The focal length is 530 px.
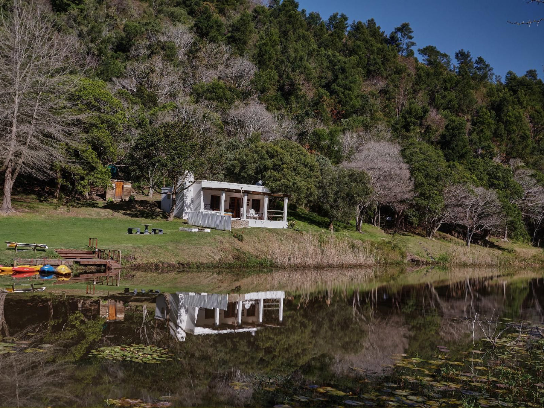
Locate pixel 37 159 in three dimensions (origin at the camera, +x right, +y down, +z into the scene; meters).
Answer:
(-15.76, -3.00, 35.34)

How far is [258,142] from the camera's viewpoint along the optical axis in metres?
47.8

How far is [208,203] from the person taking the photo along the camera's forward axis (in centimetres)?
4081

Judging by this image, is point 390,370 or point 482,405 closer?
point 482,405

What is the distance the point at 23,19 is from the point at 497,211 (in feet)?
146

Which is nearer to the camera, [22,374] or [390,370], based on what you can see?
[22,374]

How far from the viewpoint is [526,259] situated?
4841 cm

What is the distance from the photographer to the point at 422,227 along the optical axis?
2261 inches

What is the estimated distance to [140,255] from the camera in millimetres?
25969

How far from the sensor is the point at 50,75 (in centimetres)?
3884

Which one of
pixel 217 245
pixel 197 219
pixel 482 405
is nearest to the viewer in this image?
pixel 482 405

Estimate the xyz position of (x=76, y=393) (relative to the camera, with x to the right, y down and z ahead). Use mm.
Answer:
(-3387, 3273, 9102)

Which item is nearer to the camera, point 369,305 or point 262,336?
point 262,336

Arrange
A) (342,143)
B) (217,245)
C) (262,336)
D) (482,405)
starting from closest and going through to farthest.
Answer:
1. (482,405)
2. (262,336)
3. (217,245)
4. (342,143)

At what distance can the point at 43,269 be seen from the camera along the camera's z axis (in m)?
21.8

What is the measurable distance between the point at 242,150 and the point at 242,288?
79.9 feet

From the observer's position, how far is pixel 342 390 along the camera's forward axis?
33.3 ft

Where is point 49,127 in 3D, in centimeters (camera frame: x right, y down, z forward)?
(-1518, -526, 3594)

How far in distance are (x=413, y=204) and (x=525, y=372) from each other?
136ft

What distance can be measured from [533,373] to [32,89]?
33984mm

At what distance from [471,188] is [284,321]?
41.8 metres

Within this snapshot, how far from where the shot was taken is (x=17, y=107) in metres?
34.0

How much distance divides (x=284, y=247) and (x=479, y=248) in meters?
26.2
